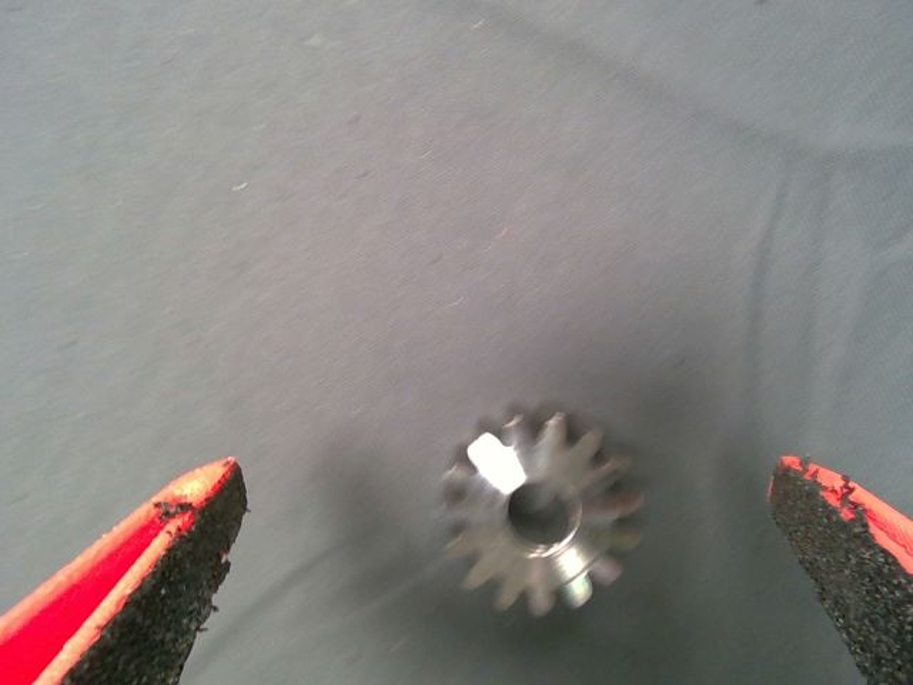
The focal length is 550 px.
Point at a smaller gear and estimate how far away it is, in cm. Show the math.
Location: (537, 507)
Edge pixels: (453, 521), (637, 508)
Apparent size = √((637 - 453)² + (521 - 508)²) = 184 px
Actual size ≈ 4.5 cm
Distance = focal length × actual size / apparent size = 550 × 4.5 / 184 = 13.5 cm
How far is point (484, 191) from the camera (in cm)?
13.6
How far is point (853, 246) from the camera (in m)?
0.13
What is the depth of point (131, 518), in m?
0.07
